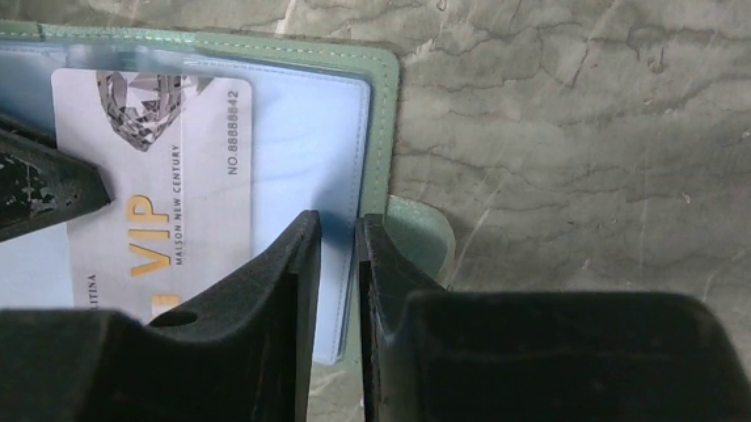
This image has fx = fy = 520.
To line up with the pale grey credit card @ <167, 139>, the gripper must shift left.
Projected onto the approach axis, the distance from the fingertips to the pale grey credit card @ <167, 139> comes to 0.017m.
